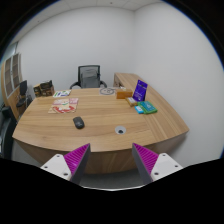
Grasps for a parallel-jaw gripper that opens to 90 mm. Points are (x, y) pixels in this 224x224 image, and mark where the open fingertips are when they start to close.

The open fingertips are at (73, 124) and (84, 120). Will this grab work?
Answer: Yes

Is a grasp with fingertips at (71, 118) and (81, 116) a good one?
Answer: No

